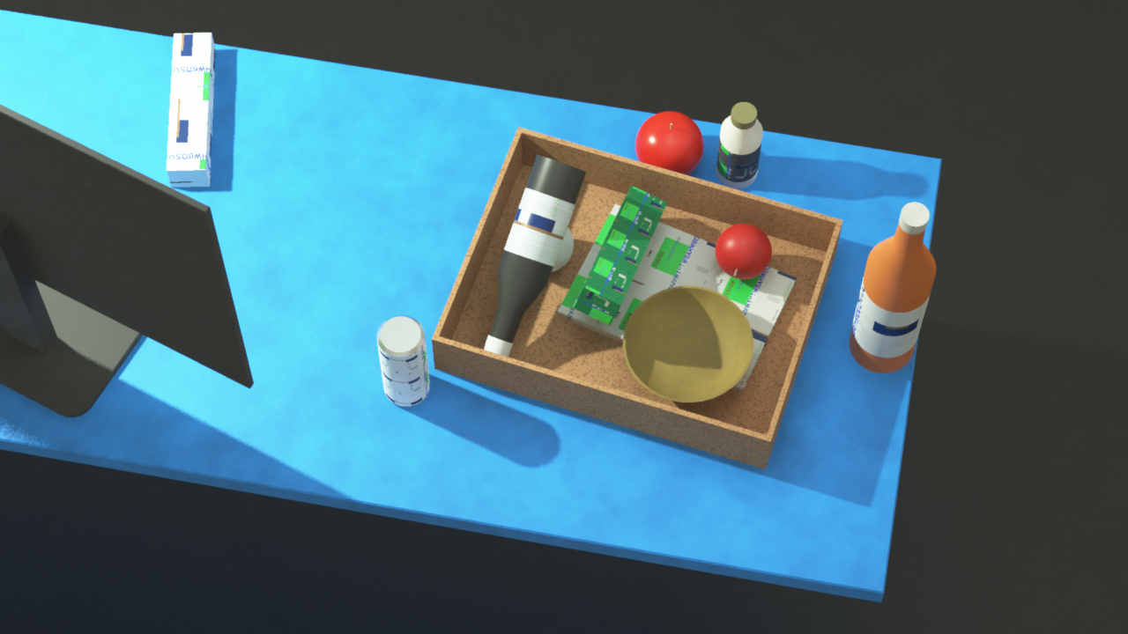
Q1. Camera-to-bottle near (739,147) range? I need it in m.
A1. The z-distance from the camera to the bottle near (739,147) is 2.85 meters.

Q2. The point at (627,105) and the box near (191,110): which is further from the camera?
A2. Of the point at (627,105) and the box near (191,110), the one with the larger depth is the point at (627,105).

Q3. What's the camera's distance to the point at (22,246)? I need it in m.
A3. The camera depth at the point at (22,246) is 2.64 meters.

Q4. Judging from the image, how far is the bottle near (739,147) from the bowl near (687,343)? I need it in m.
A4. The bottle near (739,147) and the bowl near (687,343) are 0.24 meters apart.

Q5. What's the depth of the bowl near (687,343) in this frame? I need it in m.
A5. From the viewpoint of this photo, the bowl near (687,343) is 2.81 meters away.

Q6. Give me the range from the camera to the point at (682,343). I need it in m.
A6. Relative to the camera, the point at (682,343) sits at a depth of 2.81 meters.

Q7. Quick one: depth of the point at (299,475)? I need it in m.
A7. From the viewpoint of this photo, the point at (299,475) is 2.75 meters away.

